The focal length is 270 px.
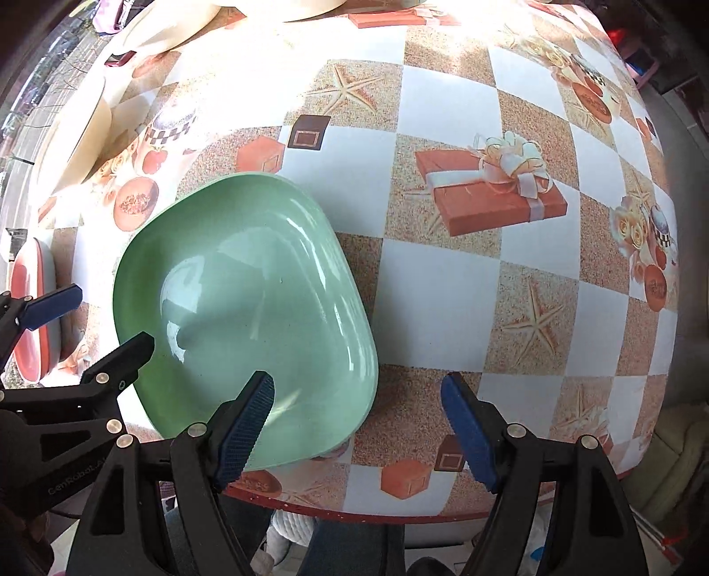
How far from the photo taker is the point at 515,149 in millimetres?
170

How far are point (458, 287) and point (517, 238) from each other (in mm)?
62

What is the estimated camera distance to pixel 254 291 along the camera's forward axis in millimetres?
156

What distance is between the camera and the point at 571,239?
0.171 metres

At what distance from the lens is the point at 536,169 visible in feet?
0.560

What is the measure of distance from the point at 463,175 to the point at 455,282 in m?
0.079

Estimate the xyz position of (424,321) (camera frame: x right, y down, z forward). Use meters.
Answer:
(0.043, 0.013, 0.175)

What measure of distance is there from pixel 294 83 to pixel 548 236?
24.1 cm

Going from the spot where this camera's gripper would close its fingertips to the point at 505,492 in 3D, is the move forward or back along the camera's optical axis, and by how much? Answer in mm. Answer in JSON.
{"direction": "back", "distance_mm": 81}

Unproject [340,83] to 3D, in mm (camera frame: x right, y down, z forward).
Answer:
(-14, -178, 172)

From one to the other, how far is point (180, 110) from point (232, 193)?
0.501 ft

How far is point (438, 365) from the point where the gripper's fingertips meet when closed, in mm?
71

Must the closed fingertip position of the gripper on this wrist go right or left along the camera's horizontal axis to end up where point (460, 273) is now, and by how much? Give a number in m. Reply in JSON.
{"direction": "right", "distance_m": 0.067}

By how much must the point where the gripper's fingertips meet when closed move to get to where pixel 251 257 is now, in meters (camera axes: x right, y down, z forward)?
(-0.066, -0.063, 0.029)

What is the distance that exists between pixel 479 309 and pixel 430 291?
3.8 cm

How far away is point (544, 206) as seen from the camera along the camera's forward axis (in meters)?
0.171

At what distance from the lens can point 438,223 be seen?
173mm

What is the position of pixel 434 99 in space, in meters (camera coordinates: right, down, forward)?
(0.062, -0.163, 0.172)

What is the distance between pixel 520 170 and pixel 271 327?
8.48 inches

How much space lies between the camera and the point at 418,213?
0.174 metres

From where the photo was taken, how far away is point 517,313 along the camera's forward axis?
0.174m

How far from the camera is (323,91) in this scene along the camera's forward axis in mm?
172
